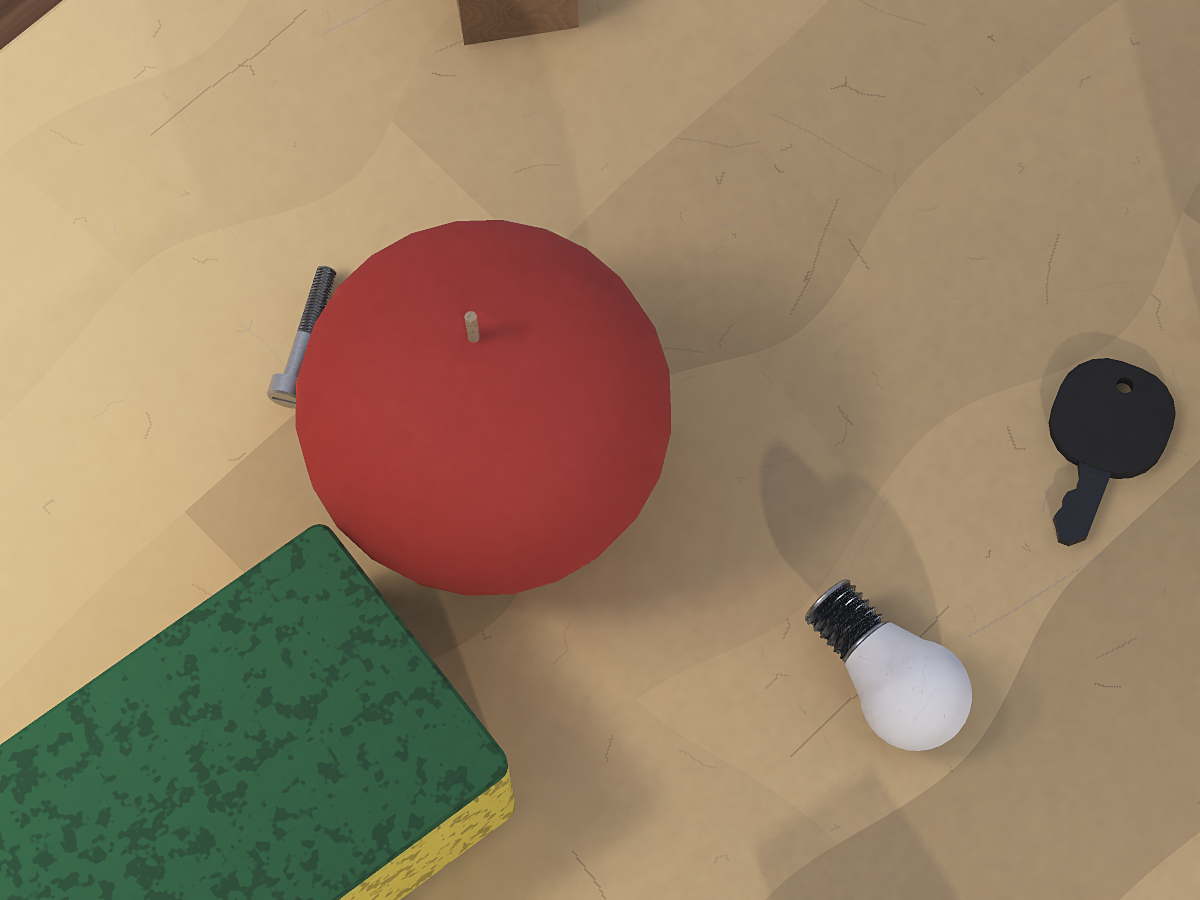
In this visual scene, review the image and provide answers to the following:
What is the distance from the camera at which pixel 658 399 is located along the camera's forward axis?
0.587 meters

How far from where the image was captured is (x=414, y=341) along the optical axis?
0.570 m

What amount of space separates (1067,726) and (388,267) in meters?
0.183

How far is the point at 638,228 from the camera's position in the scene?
66.2cm

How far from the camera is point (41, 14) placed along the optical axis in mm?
1421

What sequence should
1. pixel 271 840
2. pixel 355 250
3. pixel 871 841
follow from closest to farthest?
pixel 271 840 → pixel 871 841 → pixel 355 250

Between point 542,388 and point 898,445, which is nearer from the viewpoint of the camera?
point 542,388

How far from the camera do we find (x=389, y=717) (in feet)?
1.889

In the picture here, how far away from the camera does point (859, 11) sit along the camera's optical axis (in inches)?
26.90

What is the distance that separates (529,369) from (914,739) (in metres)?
0.119

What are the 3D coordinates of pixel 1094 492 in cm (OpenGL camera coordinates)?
(11.4, -1.0, -63.1)

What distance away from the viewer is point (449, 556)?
1.898ft

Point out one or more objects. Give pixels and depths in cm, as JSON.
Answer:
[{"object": "bulb", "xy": [894, 672], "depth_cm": 59.6}]

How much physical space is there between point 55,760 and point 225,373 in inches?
4.56

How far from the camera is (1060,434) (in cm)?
63.6

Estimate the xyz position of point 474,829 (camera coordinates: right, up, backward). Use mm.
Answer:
(-27, -82, -594)

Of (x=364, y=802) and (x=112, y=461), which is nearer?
(x=364, y=802)
